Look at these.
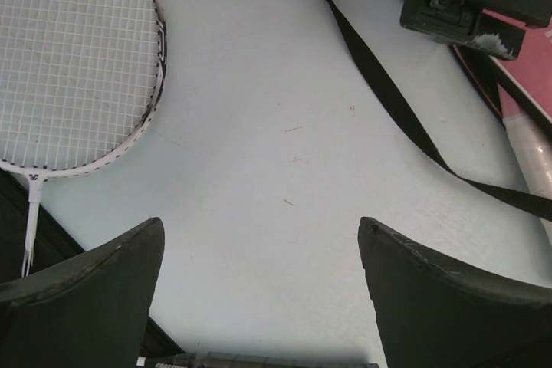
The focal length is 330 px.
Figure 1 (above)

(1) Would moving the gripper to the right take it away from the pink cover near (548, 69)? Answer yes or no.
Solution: no
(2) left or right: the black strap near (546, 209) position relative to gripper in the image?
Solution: right
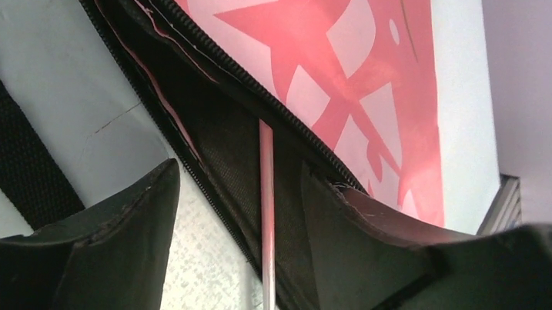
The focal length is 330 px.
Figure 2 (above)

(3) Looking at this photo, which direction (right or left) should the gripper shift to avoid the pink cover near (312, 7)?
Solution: left
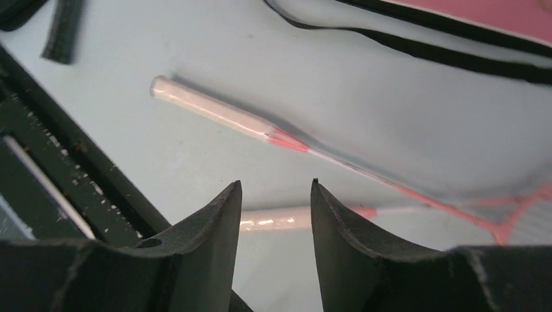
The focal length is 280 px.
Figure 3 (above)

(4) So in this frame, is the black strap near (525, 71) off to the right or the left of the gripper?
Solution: right
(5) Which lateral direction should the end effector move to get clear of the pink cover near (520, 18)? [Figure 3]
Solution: left
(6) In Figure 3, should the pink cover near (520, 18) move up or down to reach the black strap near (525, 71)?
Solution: down
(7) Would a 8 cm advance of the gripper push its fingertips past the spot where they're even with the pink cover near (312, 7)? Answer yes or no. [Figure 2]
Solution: no
